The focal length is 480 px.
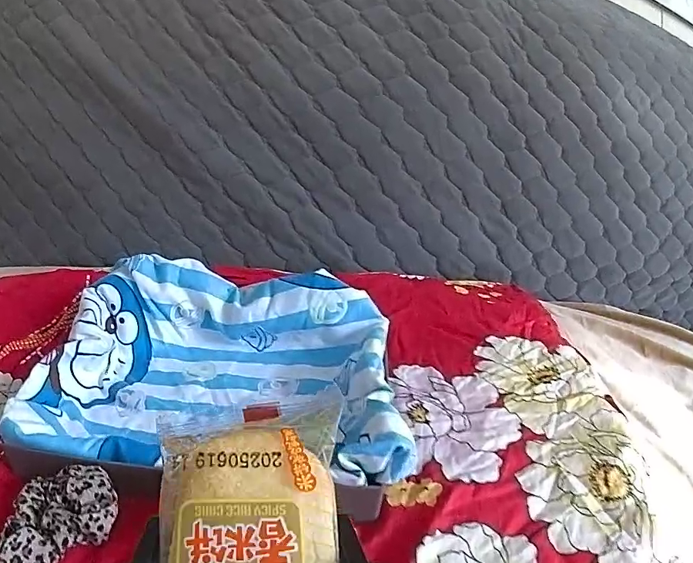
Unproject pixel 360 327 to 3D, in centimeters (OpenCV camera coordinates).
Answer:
(1.4, 4.4, 45.4)

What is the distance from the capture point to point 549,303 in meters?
0.77

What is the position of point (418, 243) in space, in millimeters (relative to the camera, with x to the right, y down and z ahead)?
(113, -62, 737)

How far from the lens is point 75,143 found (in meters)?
0.65

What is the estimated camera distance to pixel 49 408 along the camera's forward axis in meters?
0.32

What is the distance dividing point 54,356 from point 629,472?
513 millimetres

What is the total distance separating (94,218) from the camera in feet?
2.24

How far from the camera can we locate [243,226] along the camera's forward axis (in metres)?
0.71

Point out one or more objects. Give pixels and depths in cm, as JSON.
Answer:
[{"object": "leopard scrunchie", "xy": [60, 520], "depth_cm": 23.1}, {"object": "tray", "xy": [364, 497], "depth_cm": 28.4}]

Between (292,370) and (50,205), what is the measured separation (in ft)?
1.74

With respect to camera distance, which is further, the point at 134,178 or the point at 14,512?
the point at 134,178

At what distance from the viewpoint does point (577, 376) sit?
17.78 inches

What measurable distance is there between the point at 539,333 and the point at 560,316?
13.7 centimetres

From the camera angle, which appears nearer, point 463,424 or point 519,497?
point 519,497

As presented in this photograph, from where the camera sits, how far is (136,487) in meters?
0.28

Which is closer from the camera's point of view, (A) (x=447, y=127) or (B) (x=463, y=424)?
(B) (x=463, y=424)

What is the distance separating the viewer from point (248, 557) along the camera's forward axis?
82mm

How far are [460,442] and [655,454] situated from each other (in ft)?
0.79
